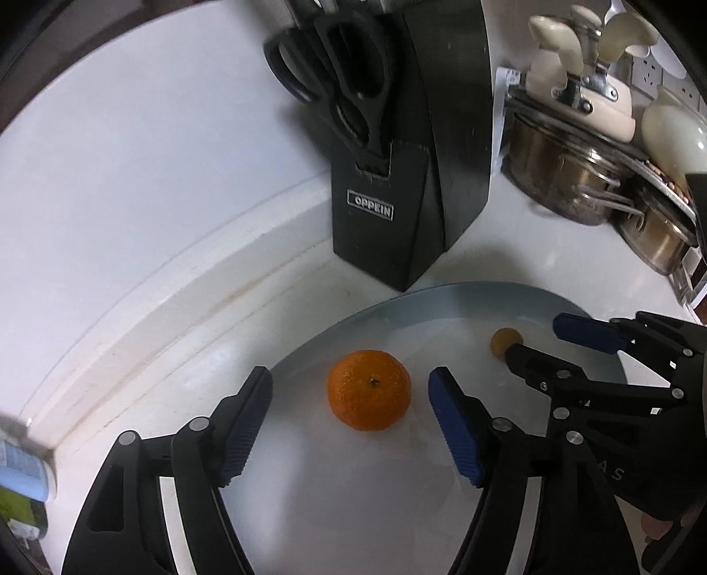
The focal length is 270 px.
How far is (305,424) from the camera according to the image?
0.511 ft

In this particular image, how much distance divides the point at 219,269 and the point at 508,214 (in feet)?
1.046

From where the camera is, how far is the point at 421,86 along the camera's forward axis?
0.310 feet

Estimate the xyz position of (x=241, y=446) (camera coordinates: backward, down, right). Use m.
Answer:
(-0.077, 0.049, -0.036)

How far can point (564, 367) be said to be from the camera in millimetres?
97

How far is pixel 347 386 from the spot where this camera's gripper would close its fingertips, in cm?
1.0

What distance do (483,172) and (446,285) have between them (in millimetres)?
124

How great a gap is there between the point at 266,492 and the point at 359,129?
0.739ft

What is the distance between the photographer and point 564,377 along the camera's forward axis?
90 millimetres

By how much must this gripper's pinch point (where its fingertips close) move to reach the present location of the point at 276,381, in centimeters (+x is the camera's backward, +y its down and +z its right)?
(-2.9, 1.5, -4.5)

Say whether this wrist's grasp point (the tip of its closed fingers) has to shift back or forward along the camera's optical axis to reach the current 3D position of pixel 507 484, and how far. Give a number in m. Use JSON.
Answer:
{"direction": "back", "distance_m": 0.083}

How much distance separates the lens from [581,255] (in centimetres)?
22.7

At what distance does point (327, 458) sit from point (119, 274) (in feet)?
0.669

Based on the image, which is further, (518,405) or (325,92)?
(518,405)

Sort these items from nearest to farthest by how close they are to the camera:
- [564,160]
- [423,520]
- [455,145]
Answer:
[423,520] → [455,145] → [564,160]

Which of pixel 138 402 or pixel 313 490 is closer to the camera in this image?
pixel 313 490

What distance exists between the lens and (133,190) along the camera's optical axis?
0.432 ft

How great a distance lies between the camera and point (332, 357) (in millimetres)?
172

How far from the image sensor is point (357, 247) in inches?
8.72

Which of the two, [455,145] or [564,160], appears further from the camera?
[564,160]

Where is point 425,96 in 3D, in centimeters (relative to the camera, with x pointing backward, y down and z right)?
(-10.0, -9.9, 3.6)

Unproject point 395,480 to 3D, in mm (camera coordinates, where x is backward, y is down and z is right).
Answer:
(-132, 105, 27)

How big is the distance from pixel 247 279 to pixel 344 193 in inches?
4.56

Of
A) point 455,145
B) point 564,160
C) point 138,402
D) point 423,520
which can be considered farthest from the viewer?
point 564,160

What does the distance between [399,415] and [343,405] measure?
0.032 m

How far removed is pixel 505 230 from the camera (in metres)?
0.259

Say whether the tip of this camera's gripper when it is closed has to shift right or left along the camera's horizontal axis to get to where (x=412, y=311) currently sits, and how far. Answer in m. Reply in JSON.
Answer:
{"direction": "right", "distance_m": 0.043}
